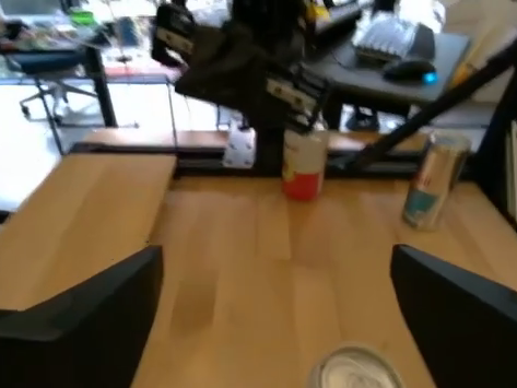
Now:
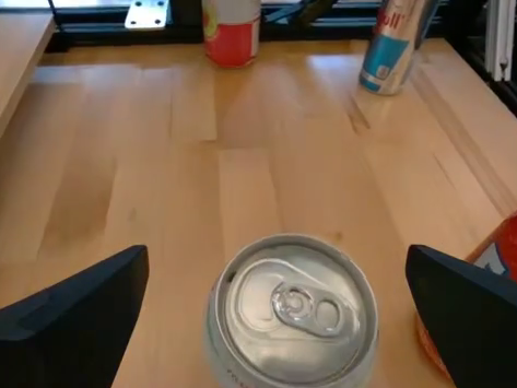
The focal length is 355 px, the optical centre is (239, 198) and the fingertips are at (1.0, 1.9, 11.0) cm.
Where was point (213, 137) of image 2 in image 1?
[288, 257]
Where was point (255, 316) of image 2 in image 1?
out of view
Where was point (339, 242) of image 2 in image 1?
[385, 350]
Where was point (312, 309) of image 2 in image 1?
out of view
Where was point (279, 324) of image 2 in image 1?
out of view
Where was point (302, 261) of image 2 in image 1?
[364, 363]
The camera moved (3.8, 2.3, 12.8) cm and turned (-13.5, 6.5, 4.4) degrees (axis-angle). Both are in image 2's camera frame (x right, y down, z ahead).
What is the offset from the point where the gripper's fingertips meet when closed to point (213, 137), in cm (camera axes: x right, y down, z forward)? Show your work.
In image 1: (288, 257)
Lens distortion: small
Corrected for the turn = (288, 257) rotated by (13.5, -6.5, -4.4) degrees = (248, 170)
Parallax in x = 248 - 213 = 35 px
Pixels from centre = 248 - 239 = 9 px
Depth = (focal length × move right - pixels from centre × move ahead) / parallax = (355 × 3.8 - 9 × 12.8) / 35 = (1349 - 115.2) / 35 = 1233.8 / 35 = 35.3 cm
Right of the camera = (x - centre x) × depth / focal length = (213 - 239) × 35.3 / 355 = -2.6 cm
Down from the camera = (y - centre y) × depth / focal length = (137 - 198) × 35.3 / 355 = -6.1 cm
Offset = (right, down, depth) - fingertips = (-2.6, -6.1, 35.3) - (1.0, 1.9, 11.0) = (-3.6, -8.0, 24.3) cm
Between the fingers? no
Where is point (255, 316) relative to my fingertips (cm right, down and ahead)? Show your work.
In image 1: out of view, so can't triangulate
Depth by eye ≈ 11.7 cm
Right of the camera = (x - centre x) × depth / focal length = (255 - 239) × 11.7 / 355 = 0.5 cm
Down from the camera = (y - centre y) × depth / focal length = (316 - 198) × 11.7 / 355 = 3.9 cm
Offset = (right, down, depth) - fingertips = (0.5, 3.9, 11.7) - (1.0, 1.9, 11.0) = (-0.5, 2.0, 0.7) cm
Between the fingers? no
